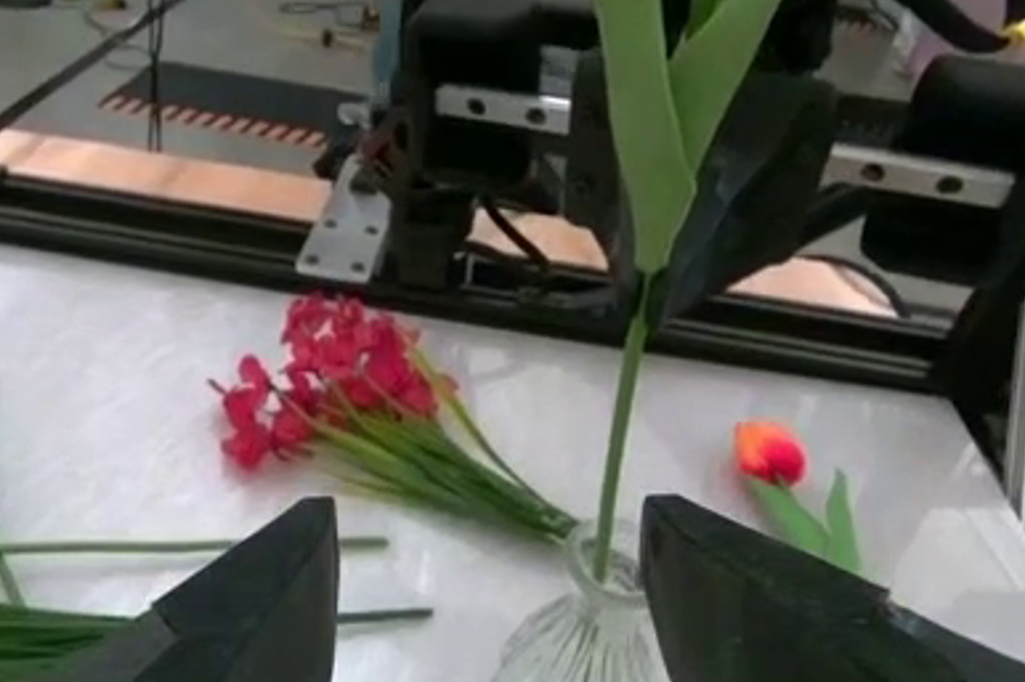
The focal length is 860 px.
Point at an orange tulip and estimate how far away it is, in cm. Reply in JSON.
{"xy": [763, 441], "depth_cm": 47.2}
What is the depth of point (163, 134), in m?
2.76
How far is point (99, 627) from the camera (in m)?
0.35
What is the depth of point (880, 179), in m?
0.24
